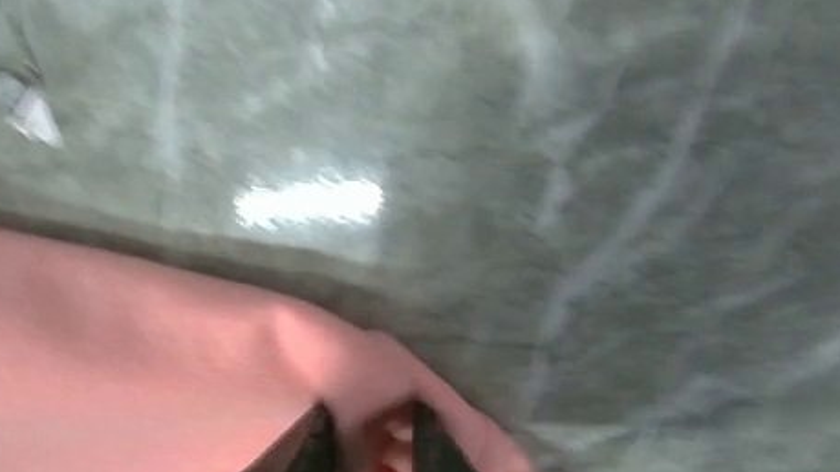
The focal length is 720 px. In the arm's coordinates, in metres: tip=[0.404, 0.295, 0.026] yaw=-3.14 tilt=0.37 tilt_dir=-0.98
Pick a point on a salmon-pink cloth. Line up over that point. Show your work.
Salmon-pink cloth: at (35, 396)
Where the gripper would land: (371, 427)
Error right in the image ~ -0.074 m
Error up in the image ~ 0.001 m
Image right, in the arm's axes = (cos(yaw), sin(yaw)) = (cos(-3.14), sin(-3.14)) = (-1.000, -0.002)
Image up, in the arm's axes = (-sin(yaw), cos(yaw)) = (0.002, -1.000)
Move = error right * image right + error up * image up = -0.074 * (-1.000, -0.002) + 0.001 * (0.002, -1.000) = (0.074, -0.001) m
Goal = tip + move = (0.404, 0.295) + (0.074, -0.001) = (0.478, 0.294) m
Length of the move = sqrt(0.074**2 + (-0.001)**2) = 0.074 m
Lined up before the move (within 0.02 m)? 0.074 >= 0.02, so no
